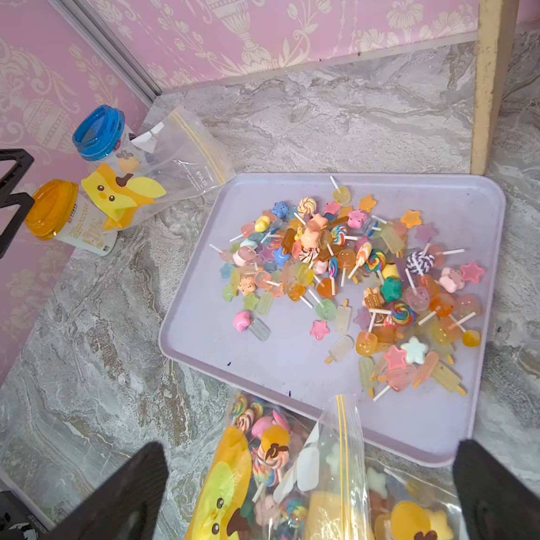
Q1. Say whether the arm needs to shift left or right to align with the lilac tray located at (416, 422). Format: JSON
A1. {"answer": "right"}

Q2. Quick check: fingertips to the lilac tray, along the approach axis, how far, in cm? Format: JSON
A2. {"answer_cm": 13.9}

